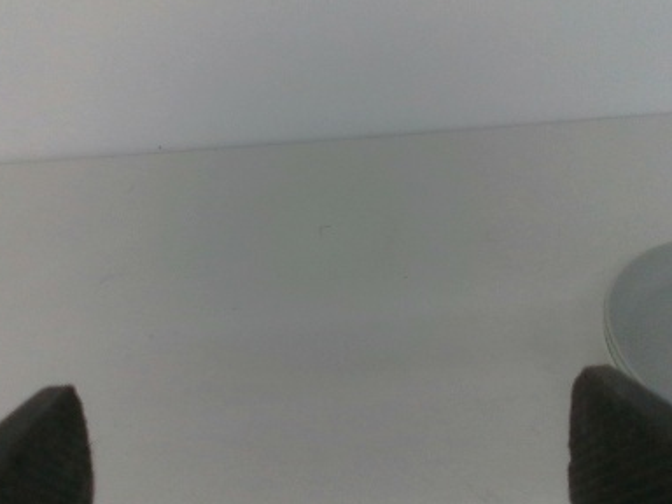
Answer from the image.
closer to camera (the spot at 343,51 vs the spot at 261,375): spot at 261,375
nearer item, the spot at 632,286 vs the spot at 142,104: spot at 632,286
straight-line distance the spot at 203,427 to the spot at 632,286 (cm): 28
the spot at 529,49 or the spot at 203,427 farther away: spot at 529,49
